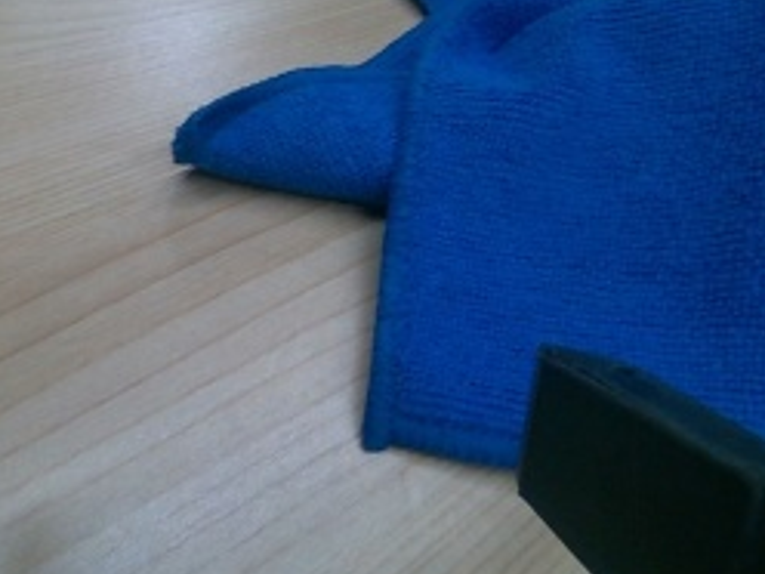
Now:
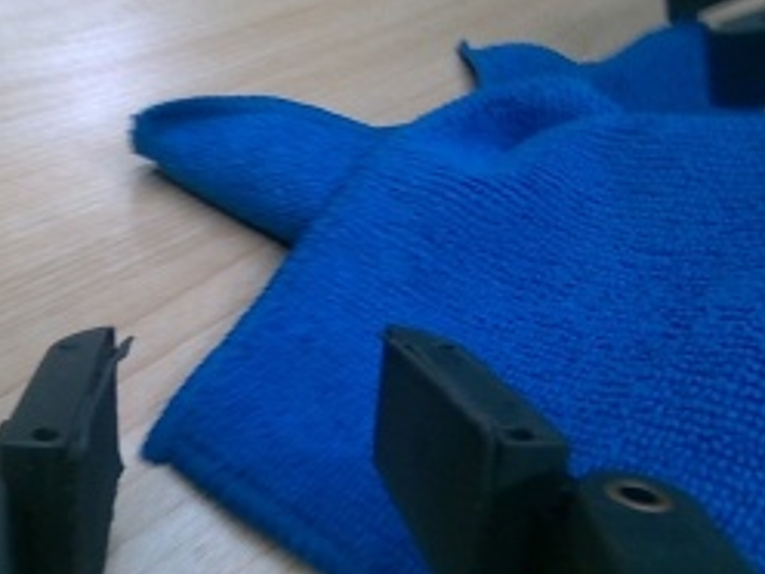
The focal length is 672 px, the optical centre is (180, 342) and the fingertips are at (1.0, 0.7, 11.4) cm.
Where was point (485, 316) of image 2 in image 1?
[579, 210]
